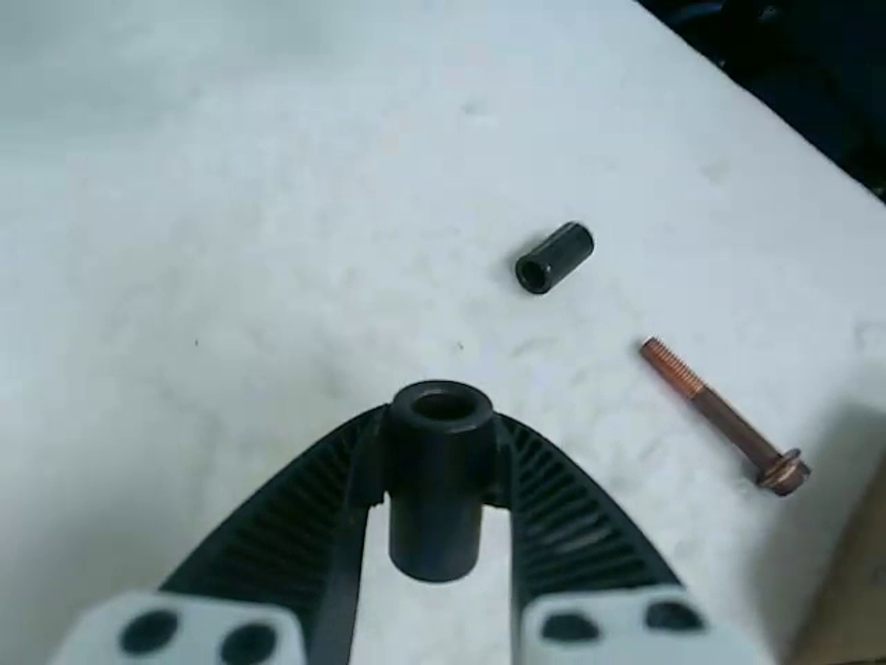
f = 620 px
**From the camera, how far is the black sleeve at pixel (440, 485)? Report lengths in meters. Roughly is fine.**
About 0.12 meters.

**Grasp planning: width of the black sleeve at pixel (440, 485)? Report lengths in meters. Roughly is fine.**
About 0.02 meters.

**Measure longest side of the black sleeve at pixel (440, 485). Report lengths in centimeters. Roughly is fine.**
About 4 centimeters.

